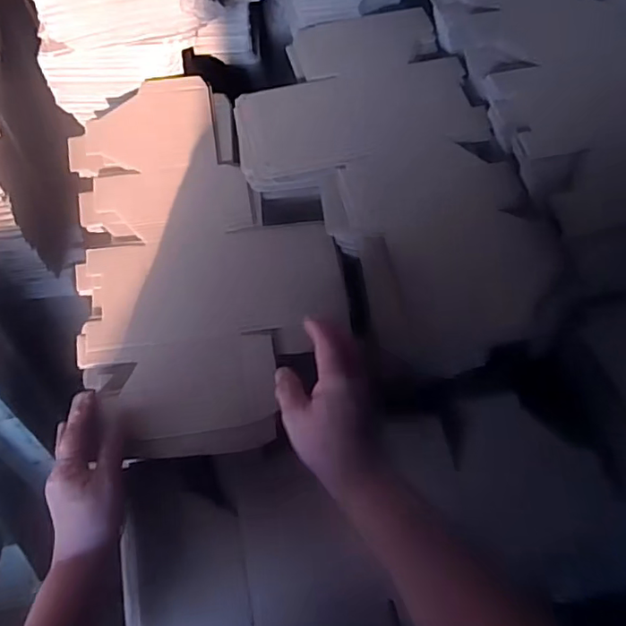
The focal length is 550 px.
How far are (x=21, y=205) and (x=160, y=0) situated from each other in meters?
0.456

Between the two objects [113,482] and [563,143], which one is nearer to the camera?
[113,482]

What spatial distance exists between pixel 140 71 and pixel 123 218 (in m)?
0.214

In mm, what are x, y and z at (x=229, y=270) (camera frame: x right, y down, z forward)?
(-88, -45, 580)

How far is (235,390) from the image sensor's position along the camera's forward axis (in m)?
0.525

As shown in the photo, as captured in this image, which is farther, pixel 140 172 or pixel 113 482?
pixel 140 172

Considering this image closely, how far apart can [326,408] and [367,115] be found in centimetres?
36.9

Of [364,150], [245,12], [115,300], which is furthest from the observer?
[245,12]

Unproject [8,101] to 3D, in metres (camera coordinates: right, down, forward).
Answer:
(-0.461, -0.320, 0.791)

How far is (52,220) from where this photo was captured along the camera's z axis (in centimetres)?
89.0

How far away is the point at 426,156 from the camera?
60.0cm

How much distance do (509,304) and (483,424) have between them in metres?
0.125

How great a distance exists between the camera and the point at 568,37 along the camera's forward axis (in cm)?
61.6

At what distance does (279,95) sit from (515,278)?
0.329 m

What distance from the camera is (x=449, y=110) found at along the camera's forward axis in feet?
2.063

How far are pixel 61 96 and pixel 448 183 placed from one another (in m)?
0.498

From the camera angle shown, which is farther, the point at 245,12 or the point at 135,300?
the point at 245,12

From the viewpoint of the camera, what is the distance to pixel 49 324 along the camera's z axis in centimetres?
91.5

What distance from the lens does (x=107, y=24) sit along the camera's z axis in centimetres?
55.2

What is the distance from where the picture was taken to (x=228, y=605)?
1.620ft

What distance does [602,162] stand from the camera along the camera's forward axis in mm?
570

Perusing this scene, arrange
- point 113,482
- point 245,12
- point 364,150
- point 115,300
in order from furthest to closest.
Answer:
point 245,12 > point 364,150 > point 115,300 > point 113,482

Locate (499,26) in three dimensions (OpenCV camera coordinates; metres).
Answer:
(0.217, -0.336, 0.646)
